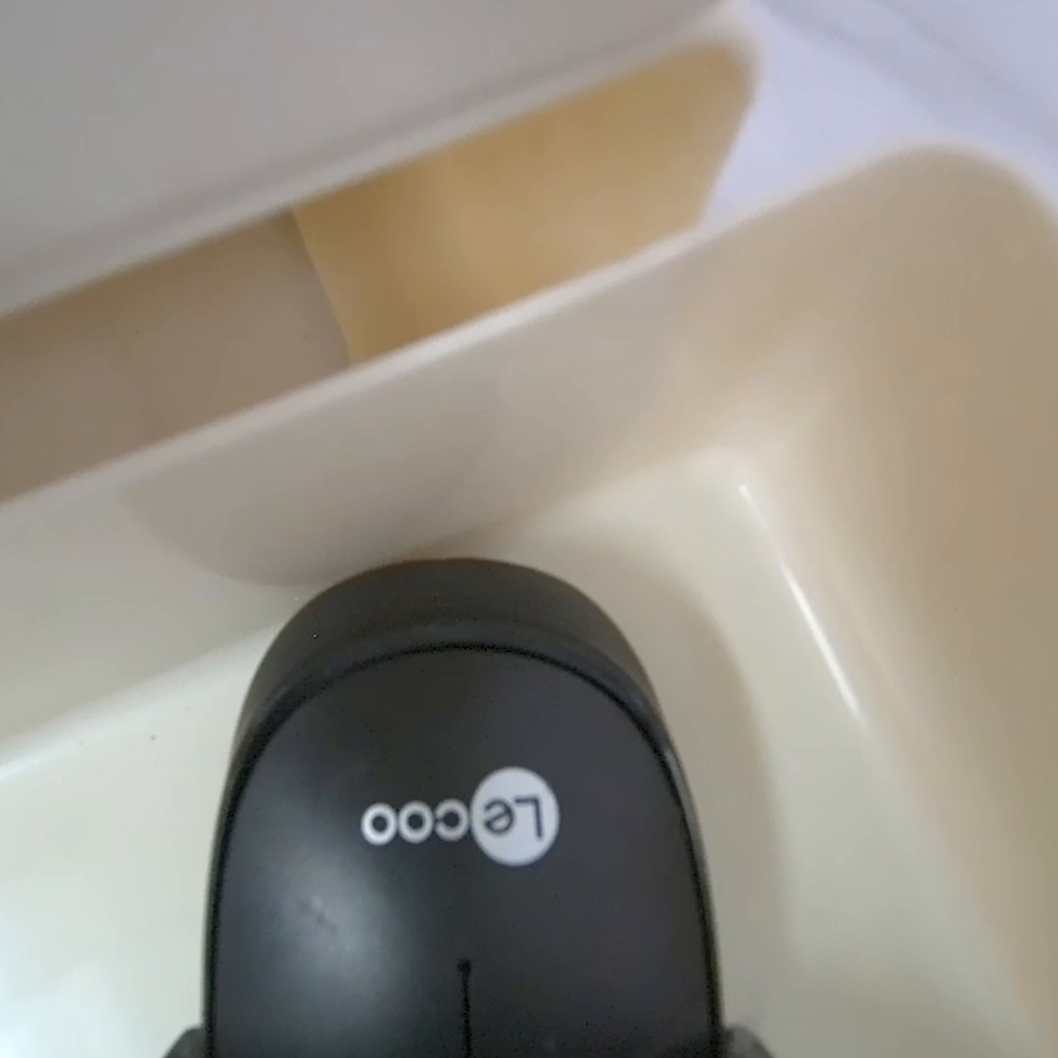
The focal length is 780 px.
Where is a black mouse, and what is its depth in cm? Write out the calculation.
Location: (462, 1022)
Endpoints: (207, 962), (713, 962)
Apparent size = 713 - 207 = 506 px
Real size ≈ 5.0 cm
Distance = focal length * real size / apparent size = 780 * 5.0 / 506 = 7.7 cm
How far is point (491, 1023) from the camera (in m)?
0.076
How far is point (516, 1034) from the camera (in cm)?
7.6
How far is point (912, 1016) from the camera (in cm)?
11.0
